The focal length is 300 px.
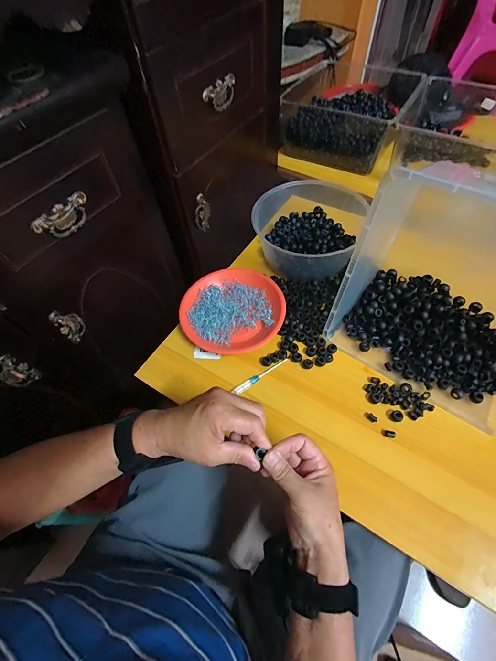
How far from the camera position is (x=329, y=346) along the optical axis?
0.530m

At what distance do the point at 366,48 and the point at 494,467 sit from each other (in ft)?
4.997

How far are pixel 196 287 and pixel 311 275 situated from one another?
0.231m

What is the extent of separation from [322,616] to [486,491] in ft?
0.894

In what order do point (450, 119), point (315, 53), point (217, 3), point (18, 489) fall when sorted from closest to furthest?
point (18, 489) < point (217, 3) < point (450, 119) < point (315, 53)

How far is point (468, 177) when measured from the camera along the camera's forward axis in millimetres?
334

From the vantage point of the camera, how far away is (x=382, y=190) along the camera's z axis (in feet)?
1.126

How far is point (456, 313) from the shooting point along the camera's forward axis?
488mm

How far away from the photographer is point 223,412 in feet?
1.061

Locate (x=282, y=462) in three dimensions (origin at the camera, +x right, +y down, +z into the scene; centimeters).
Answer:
(3.9, 15.1, 34.5)

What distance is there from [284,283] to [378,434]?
322 mm

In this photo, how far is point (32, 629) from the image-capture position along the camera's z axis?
0.733ft

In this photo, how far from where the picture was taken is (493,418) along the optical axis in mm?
449

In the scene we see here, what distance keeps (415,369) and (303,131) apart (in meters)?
0.670

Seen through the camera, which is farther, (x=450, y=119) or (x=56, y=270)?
(x=450, y=119)

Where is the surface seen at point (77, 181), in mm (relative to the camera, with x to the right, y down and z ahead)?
(-248, -216, 438)

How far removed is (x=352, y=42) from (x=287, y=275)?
3.686 ft

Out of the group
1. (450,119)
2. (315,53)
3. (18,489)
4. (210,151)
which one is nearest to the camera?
(18,489)

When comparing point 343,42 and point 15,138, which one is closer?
point 15,138

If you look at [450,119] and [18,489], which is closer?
[18,489]

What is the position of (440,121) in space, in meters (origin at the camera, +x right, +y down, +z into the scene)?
(0.526, -0.572, 0.826)

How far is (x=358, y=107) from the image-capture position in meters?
0.787

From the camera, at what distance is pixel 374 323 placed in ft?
1.710
